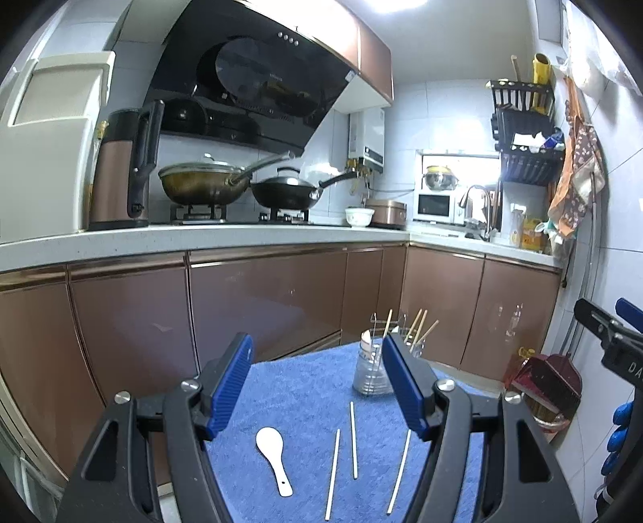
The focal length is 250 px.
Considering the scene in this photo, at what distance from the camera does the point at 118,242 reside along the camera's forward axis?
0.33m

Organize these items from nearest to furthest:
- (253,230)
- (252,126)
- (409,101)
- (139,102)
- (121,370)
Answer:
(121,370)
(253,230)
(139,102)
(252,126)
(409,101)

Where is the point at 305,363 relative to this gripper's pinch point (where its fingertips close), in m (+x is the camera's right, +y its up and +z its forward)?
(-0.032, -0.206, 0.478)

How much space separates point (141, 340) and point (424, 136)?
2119 millimetres

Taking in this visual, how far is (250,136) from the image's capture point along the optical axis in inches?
39.52

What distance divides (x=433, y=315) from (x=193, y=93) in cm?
154.8

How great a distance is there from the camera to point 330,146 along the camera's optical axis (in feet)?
5.00

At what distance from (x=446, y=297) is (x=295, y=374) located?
97.8cm

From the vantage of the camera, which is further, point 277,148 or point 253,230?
point 277,148

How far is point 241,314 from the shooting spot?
22.77 inches

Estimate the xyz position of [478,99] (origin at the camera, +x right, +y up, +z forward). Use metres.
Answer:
(1.245, 1.336, 1.260)

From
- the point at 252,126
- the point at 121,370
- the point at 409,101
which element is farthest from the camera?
the point at 409,101

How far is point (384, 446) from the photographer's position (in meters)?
0.34

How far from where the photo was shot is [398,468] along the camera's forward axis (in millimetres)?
286

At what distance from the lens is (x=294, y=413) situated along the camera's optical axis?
1.390 ft

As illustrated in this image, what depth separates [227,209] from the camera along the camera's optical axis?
107.8 cm

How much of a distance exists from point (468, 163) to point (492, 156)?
0.707 ft

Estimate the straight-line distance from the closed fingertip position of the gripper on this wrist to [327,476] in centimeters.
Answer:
31.5

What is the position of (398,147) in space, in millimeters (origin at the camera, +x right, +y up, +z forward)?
(662, 1025, 1786)

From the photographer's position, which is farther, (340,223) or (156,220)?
(340,223)

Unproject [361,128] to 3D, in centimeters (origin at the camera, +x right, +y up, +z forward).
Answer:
(30.7, 102.1, 153.8)

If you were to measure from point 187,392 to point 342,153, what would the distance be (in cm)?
178.7

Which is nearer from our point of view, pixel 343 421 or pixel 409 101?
pixel 343 421

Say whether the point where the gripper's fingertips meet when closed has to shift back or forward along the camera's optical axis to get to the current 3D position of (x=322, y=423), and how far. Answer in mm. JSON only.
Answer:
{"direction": "forward", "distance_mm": 270}

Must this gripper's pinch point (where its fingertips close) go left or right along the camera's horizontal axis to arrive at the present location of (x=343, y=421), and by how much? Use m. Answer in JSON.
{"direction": "right", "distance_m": 0.048}

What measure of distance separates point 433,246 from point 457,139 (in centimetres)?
101.9

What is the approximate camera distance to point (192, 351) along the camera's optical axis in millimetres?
486
